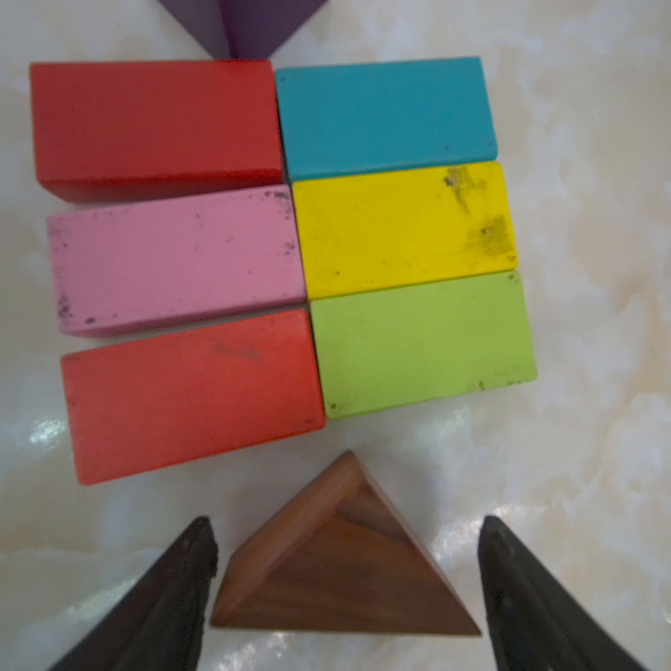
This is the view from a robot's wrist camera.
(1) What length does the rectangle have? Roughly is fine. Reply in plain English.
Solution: Roughly 6 cm at its longest.
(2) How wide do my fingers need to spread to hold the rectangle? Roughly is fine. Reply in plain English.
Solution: Just about 3 cm.
